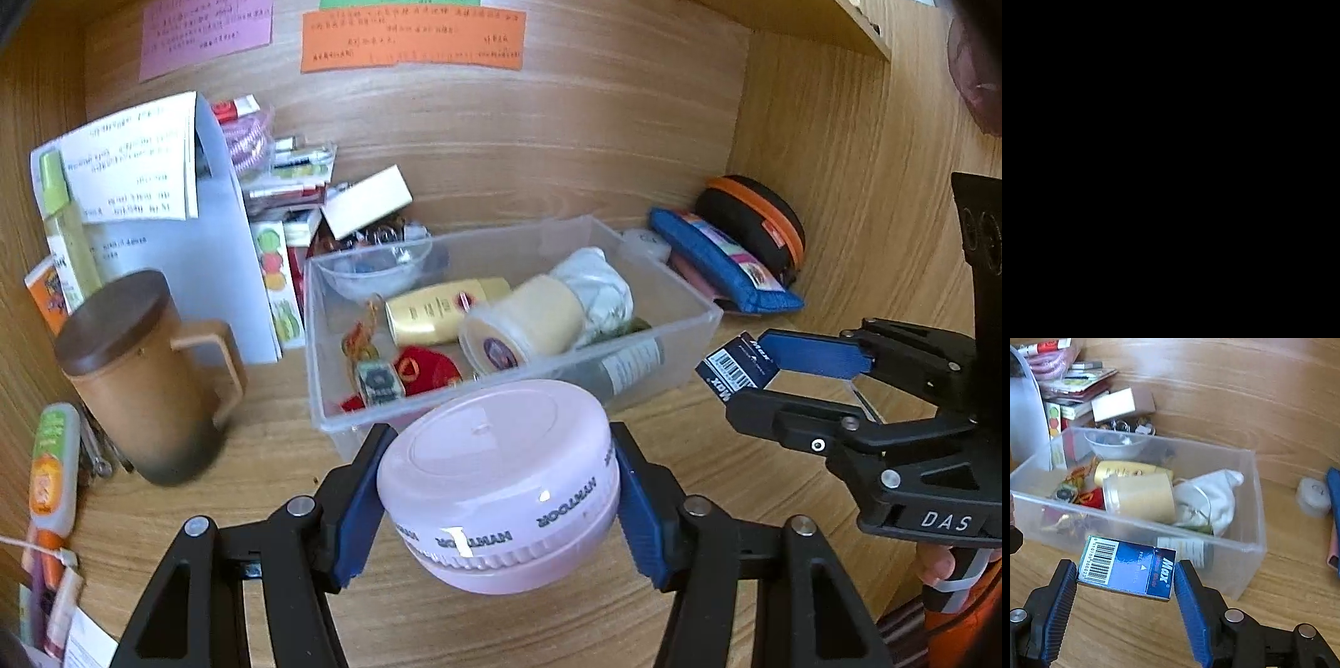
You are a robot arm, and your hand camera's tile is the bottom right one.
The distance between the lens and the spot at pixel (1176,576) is 117 mm.
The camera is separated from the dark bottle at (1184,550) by 205 mm.
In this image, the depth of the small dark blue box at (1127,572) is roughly 118 mm.
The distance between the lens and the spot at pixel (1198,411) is 382 mm.
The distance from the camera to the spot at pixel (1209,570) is 216 mm.
